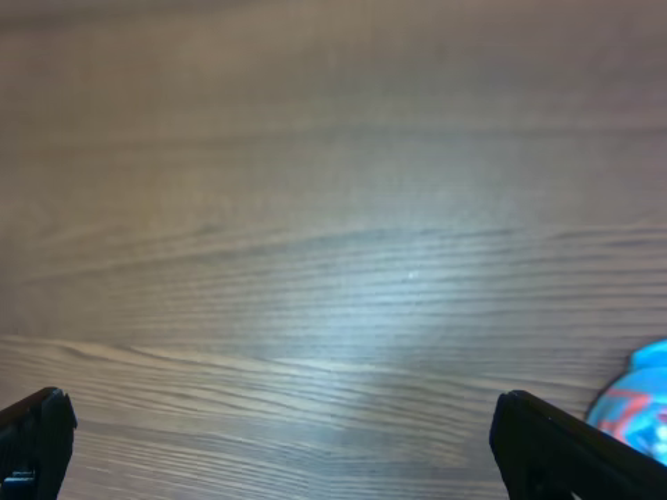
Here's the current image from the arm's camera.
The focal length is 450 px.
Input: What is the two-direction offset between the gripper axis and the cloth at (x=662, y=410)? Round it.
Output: Right: 24 cm; down: 14 cm.
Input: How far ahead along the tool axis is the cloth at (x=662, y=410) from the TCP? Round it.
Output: 15 cm.
